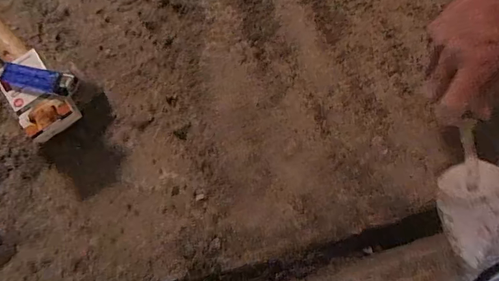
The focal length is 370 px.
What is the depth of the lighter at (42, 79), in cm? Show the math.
Endpoints: (0, 75), (75, 88)
Real size ~ 8.4 cm
Apparent size = sqrt((75 - 0)**2 + (88 - 75)**2) = 76 px
Distance from the camera = focal length * real size / apparent size = 370 * 8.4 / 76 = 40.9 cm
